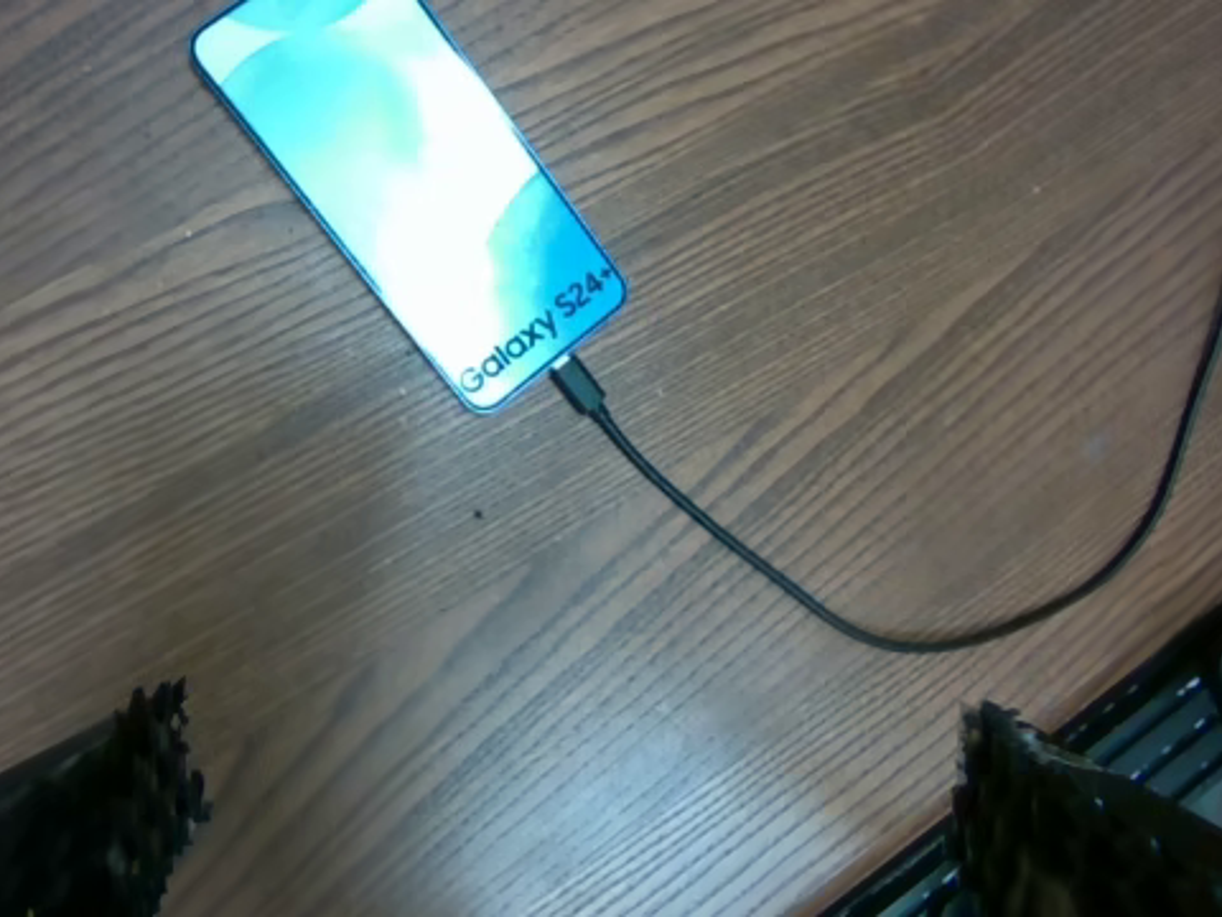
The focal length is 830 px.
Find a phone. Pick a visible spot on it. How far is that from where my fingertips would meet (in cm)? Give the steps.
Where the fingertips would meet: at (574, 752), depth ≈ 9.5 cm
Phone: at (344, 80), depth ≈ 28.0 cm
Forward = object depth - fingertip depth = 28.0 - 9.5 = 18.5 cm
Right of the fingertips ≈ -8.0 cm
Down from the fingertips ≈ -16.3 cm
Distance = sqrt(forward^2 + right^2 + down^2) = sqrt(18.5^2 + (-8.0)^2 + (-16.3)^2) = 25.9 cm
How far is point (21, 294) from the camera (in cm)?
26.8
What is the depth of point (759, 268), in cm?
33.3
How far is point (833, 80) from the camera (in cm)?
33.5
